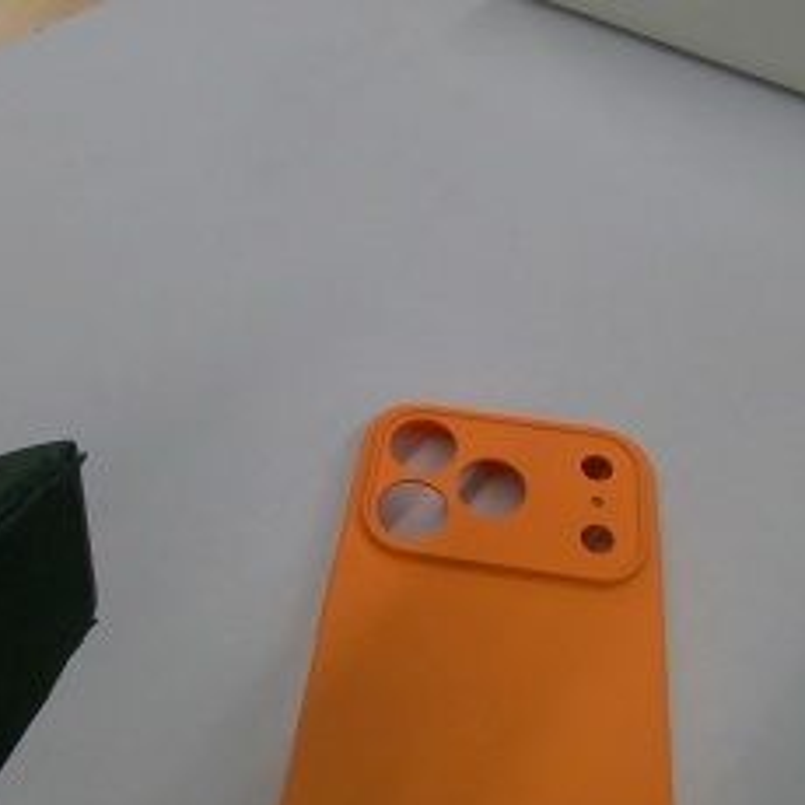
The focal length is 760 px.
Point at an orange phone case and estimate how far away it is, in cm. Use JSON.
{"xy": [484, 733], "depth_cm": 15.4}
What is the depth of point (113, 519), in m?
0.196
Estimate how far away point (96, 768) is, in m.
0.160
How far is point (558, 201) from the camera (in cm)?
27.6
